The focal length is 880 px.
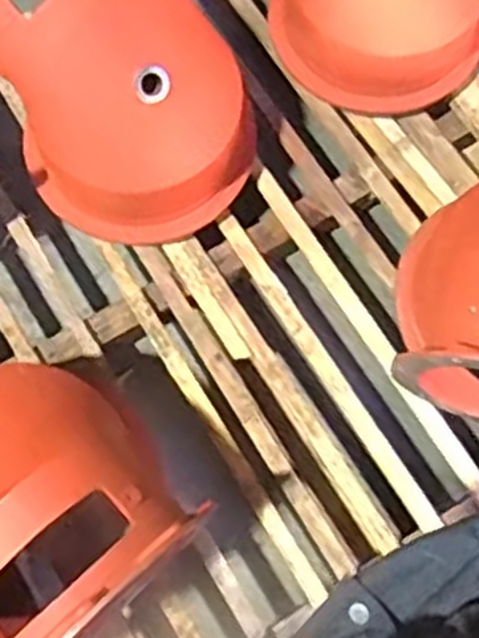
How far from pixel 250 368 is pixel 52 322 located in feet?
1.13

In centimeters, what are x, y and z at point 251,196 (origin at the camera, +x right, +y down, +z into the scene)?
(2.0, -20.5, 146.6)

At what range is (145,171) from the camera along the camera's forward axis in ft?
4.30

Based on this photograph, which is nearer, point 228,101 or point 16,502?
point 16,502

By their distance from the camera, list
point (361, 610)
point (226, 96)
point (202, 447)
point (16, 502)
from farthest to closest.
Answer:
point (202, 447)
point (226, 96)
point (16, 502)
point (361, 610)

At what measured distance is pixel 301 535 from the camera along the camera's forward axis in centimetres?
130.6

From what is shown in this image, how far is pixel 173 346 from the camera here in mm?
1379

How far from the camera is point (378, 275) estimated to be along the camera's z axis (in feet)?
4.69

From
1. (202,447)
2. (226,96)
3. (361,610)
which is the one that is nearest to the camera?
(361,610)

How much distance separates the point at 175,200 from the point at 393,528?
0.59m

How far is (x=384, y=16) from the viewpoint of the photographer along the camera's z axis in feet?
4.26

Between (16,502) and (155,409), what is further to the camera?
(155,409)

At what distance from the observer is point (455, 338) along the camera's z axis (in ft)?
3.44

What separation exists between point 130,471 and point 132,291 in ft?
1.43

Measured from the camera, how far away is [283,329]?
1.45 metres

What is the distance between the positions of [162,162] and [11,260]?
1.301 ft

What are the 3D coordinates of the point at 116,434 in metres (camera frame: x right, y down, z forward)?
(-0.150, 0.139, 1.087)

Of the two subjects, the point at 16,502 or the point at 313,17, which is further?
the point at 313,17

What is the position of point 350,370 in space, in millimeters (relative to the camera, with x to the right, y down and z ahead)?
(189, 86, 1505)

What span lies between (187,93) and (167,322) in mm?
360

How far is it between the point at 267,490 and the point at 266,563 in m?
0.13

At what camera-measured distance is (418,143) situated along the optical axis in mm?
1481

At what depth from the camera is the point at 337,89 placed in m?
1.42
